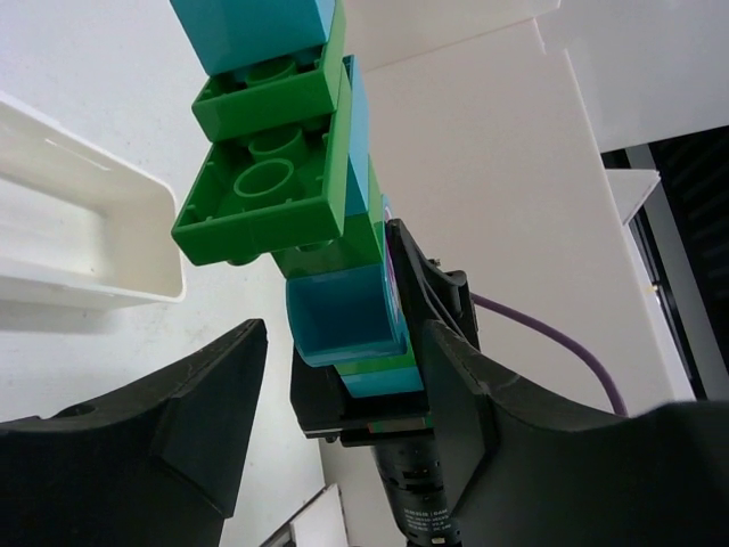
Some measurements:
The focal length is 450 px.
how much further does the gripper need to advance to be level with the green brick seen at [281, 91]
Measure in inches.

Estimated 0.4in.

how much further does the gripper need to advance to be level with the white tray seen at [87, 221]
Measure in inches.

Estimated 6.6in.

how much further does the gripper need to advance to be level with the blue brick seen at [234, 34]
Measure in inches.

Estimated 1.0in.

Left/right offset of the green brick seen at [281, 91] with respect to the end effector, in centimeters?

Best guess: 1.3cm to the left.

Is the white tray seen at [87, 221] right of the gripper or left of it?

Looks like left.

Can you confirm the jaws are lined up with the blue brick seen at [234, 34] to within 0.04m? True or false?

False

